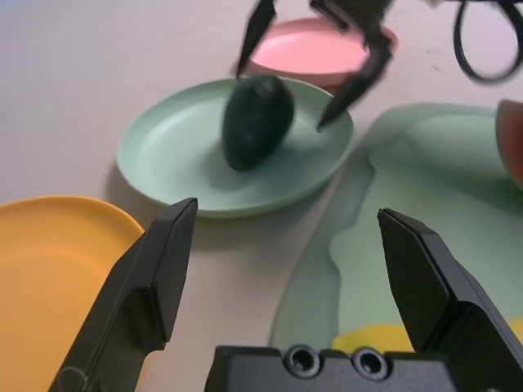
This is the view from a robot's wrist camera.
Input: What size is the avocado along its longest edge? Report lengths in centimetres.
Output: 7.6 centimetres or so.
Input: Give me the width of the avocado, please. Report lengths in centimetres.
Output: Looks like 5.1 centimetres.
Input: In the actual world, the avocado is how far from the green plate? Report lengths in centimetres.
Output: About 10.4 centimetres.
